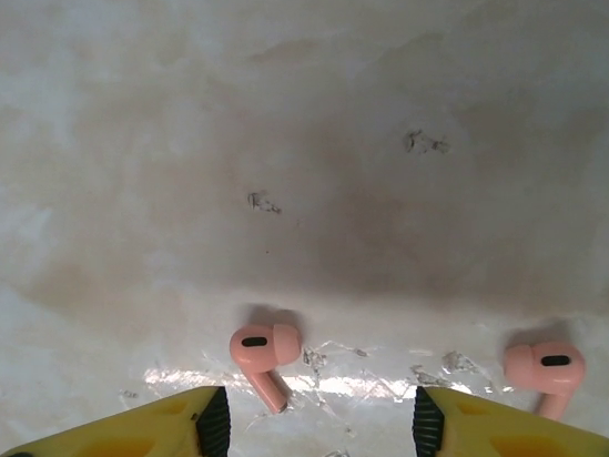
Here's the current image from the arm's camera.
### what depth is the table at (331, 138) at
13.5 centimetres

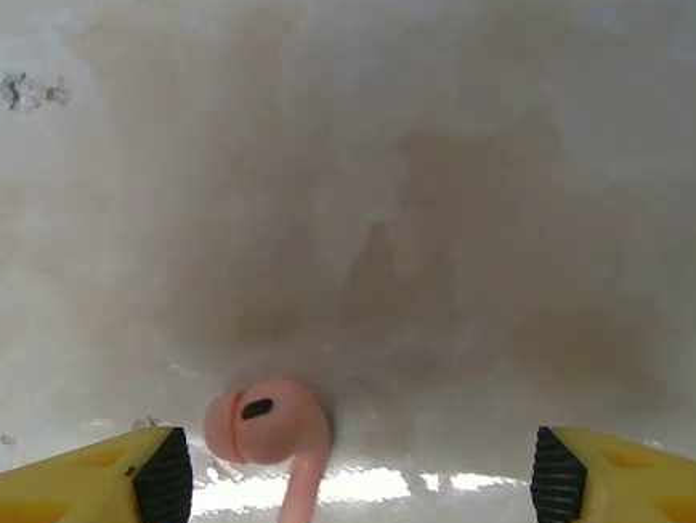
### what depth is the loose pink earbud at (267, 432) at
11.2 centimetres

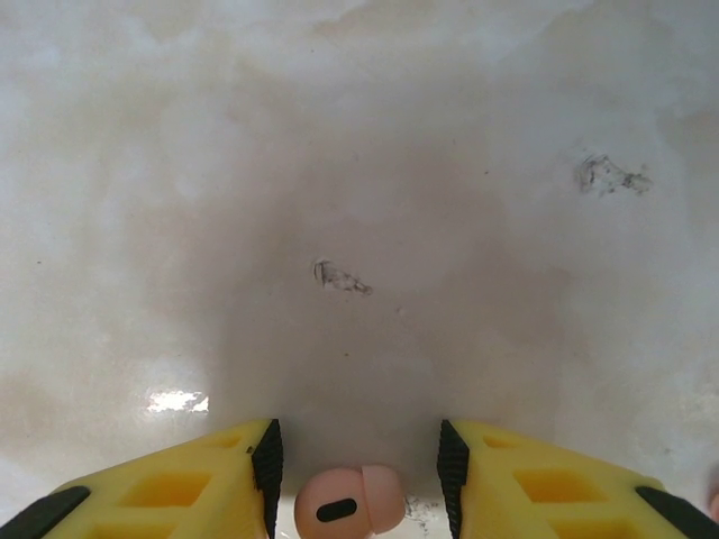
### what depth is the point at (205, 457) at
7.3 centimetres

